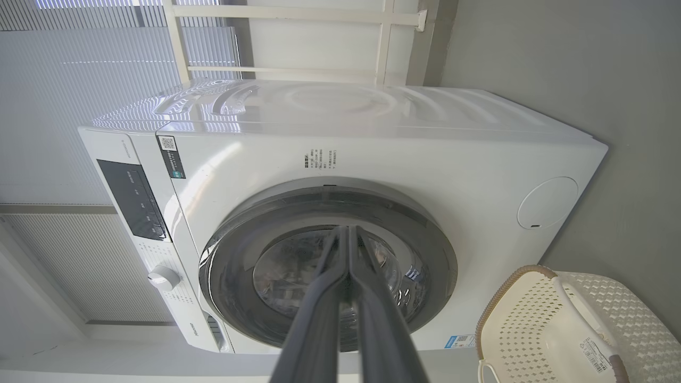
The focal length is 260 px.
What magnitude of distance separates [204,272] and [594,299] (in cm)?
53.9

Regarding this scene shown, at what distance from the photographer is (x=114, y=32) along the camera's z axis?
0.829 metres

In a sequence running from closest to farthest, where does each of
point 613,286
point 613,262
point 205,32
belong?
point 613,286
point 613,262
point 205,32

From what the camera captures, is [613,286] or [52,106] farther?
[52,106]

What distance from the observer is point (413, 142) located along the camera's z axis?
0.343 metres

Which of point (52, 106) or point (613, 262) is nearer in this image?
point (613, 262)

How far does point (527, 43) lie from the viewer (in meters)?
0.545

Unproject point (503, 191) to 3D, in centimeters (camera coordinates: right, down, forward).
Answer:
(24.8, 0.0, 39.1)

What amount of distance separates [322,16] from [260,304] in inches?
34.59

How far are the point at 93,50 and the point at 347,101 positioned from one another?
1.007 metres

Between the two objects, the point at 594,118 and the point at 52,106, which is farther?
the point at 52,106

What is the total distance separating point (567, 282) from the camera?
325 mm

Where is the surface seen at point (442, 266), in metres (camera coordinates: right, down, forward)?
(0.162, 0.119, 0.410)

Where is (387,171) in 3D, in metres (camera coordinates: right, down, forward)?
(0.066, -0.027, 0.366)

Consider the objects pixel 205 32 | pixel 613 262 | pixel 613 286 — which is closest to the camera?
pixel 613 286

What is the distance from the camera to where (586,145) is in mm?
353

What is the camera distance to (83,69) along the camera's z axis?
0.878 meters

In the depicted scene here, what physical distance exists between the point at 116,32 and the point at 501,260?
4.242 feet

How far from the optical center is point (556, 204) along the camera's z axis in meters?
0.408

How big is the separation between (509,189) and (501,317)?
0.269 meters

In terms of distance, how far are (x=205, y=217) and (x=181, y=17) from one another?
81.8 centimetres

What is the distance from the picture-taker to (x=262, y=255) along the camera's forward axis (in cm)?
43.4

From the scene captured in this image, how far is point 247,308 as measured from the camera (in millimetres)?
491
